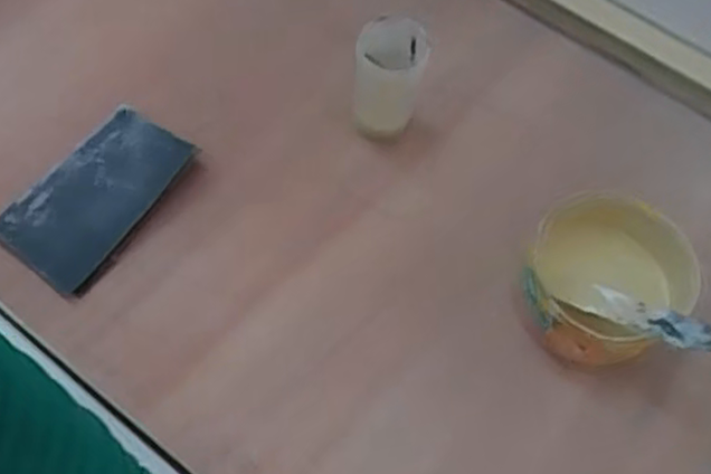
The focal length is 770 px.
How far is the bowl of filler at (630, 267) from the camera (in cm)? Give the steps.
Edge pixels: (524, 280), (701, 280)
Physical size ≈ 9.6 cm
Size in pixels = 701 − 524 = 177 px
Distance = focal length × physical size ÷ size in pixels = 770 × 9.6 ÷ 177 = 41.8 cm
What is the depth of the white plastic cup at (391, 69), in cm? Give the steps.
Edge pixels: (400, 16), (370, 136)
Physical size ≈ 7.4 cm
Size in pixels = √((400 − 370)² + (136 − 16)²) = 124 px
Distance = focal length × physical size ÷ size in pixels = 770 × 7.4 ÷ 124 = 46.0 cm
